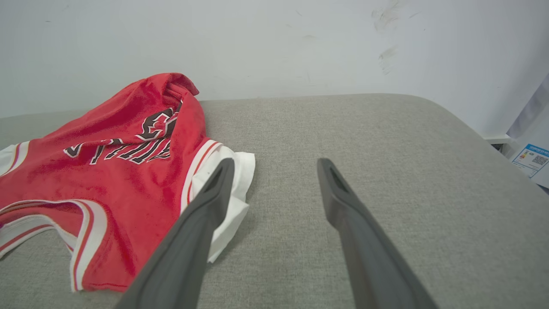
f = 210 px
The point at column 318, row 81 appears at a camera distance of 59.4 centimetres.
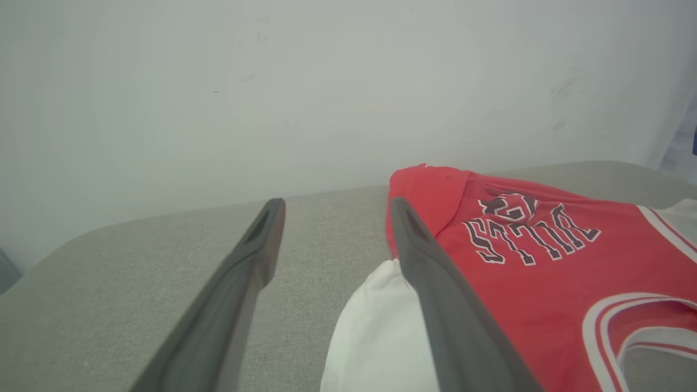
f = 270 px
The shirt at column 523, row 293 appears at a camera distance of 24.8 centimetres.
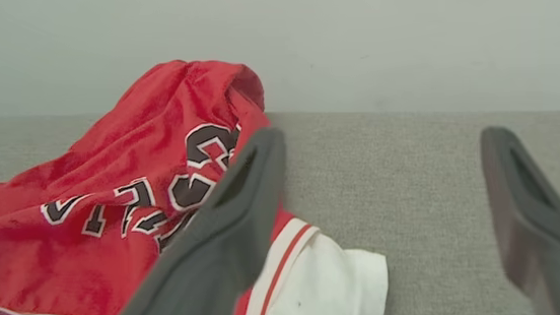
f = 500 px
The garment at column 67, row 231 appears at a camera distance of 33.4 centimetres.
